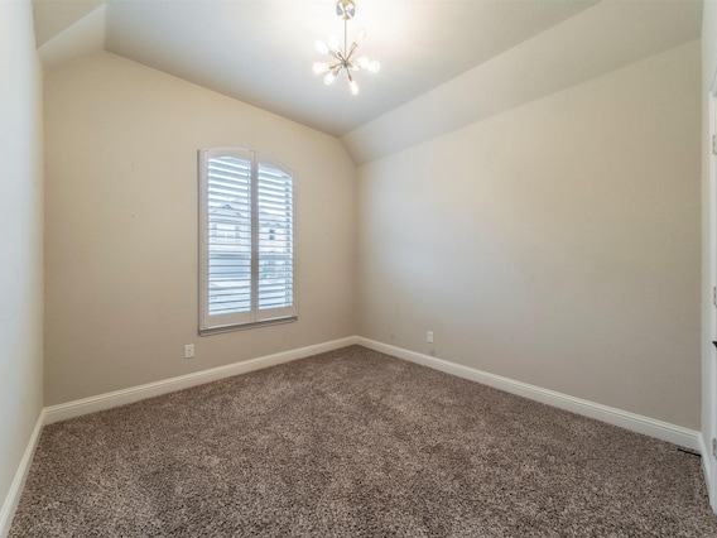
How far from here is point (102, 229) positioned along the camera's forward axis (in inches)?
103

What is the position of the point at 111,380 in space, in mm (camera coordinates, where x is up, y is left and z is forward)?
(-918, 2014, 2654)

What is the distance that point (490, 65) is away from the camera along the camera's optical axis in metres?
2.52

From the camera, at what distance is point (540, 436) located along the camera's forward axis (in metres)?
2.08

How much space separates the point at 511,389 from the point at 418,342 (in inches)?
43.8

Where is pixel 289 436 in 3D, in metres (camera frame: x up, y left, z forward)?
(-1.15, 0.46, 2.16)

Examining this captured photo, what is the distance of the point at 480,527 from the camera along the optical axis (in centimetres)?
138

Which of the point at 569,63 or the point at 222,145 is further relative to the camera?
the point at 222,145

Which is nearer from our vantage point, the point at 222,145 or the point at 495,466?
the point at 495,466

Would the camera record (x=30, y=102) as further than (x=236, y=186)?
No

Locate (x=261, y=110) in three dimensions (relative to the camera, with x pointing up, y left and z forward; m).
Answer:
(1.73, 1.04, 3.46)

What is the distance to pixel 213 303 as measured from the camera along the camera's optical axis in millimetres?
3174

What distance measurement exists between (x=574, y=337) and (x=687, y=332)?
0.64m

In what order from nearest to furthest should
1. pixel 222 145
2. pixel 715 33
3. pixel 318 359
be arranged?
1. pixel 715 33
2. pixel 222 145
3. pixel 318 359

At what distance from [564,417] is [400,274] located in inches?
83.7

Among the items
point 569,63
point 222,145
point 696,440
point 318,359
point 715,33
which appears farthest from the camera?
point 318,359

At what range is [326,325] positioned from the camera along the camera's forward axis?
4126 mm

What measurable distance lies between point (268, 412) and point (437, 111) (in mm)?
3187

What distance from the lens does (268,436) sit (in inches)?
85.3

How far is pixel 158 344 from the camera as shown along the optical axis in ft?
9.43

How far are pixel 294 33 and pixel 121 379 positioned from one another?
3.07m

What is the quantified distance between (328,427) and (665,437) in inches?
89.5

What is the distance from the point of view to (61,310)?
2470 millimetres
